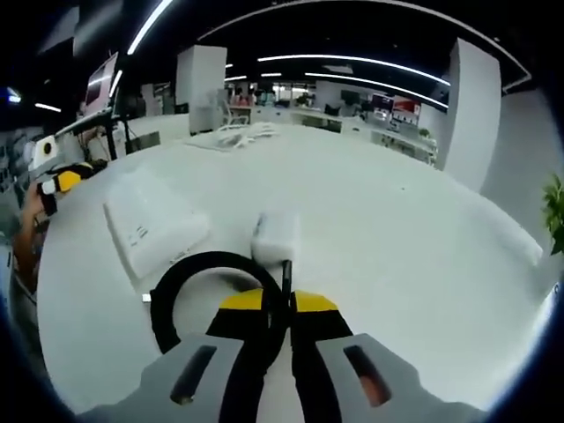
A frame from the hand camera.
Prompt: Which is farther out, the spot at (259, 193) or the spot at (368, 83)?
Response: spot at (368, 83)

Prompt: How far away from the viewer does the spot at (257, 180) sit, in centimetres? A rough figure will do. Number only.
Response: 30

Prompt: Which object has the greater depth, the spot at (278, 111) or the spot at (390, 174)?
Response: spot at (278, 111)

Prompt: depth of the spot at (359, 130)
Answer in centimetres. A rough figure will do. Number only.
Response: 195

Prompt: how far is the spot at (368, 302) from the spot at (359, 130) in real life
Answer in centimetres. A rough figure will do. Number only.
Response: 228

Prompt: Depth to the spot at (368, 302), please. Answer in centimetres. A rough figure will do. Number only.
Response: 13

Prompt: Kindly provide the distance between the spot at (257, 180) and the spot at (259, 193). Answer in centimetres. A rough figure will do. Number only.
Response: 5

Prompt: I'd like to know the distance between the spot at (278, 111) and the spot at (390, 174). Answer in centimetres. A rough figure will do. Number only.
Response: 251

